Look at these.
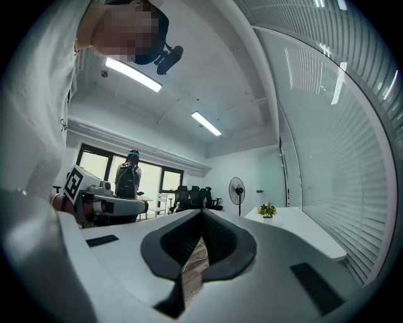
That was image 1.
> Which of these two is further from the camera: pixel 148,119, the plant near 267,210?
pixel 148,119
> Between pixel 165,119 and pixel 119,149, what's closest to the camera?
pixel 119,149
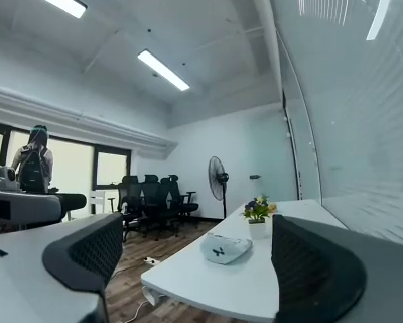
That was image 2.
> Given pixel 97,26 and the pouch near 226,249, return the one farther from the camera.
pixel 97,26
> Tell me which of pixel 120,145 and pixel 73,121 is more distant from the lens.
pixel 120,145
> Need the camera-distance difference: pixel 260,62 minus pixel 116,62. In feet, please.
1.7
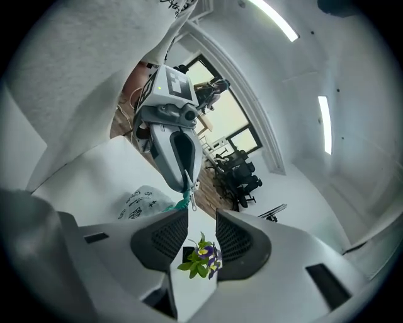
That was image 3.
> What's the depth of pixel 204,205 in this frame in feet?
6.0
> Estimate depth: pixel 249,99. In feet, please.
7.1
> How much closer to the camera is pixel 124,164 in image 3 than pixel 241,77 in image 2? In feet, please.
10.1
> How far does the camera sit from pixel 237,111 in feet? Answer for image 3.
8.6
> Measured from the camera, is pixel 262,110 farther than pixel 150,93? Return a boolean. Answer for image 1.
True
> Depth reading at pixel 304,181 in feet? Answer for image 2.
5.2
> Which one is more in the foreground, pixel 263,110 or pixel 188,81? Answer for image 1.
pixel 188,81
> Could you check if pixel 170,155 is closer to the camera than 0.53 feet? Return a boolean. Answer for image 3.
True
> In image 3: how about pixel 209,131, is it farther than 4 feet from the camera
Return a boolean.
True
